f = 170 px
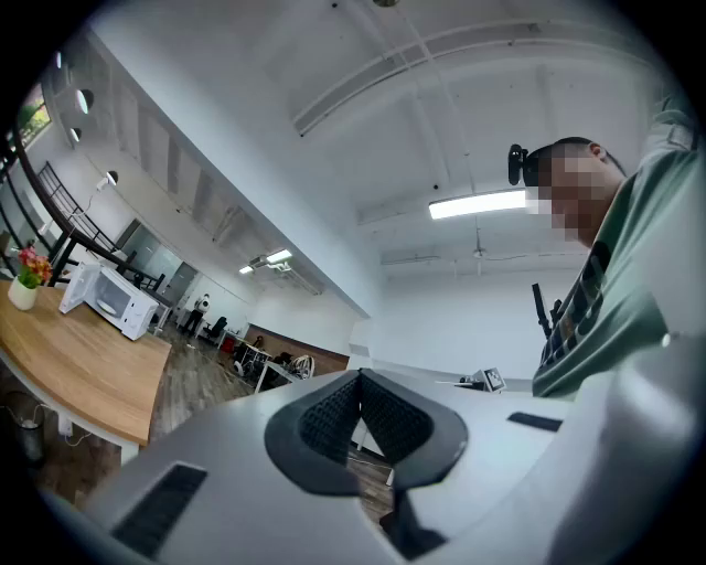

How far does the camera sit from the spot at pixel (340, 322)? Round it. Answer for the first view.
12ft

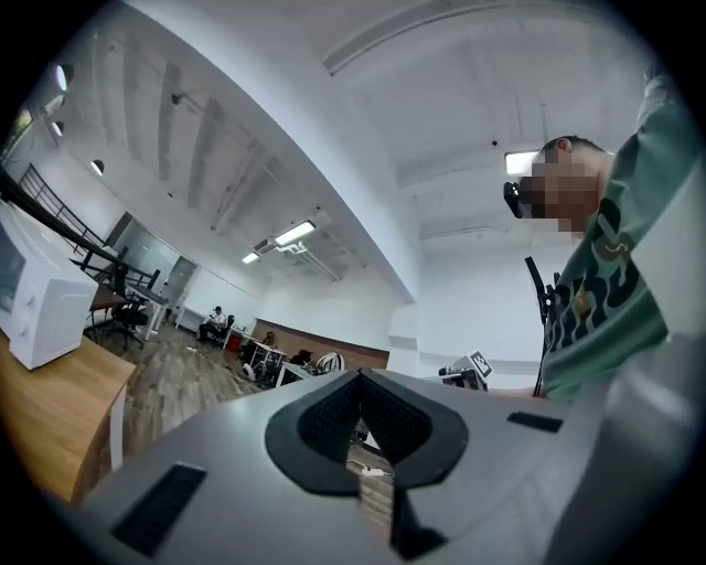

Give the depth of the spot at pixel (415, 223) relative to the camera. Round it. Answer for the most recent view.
8ft

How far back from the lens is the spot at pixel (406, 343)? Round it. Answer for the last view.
7ft

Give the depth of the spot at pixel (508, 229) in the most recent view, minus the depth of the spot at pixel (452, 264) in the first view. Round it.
-2ft

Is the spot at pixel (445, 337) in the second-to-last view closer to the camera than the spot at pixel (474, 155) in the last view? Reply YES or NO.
NO

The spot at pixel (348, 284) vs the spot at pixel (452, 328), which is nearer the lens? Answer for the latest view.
The spot at pixel (452, 328)

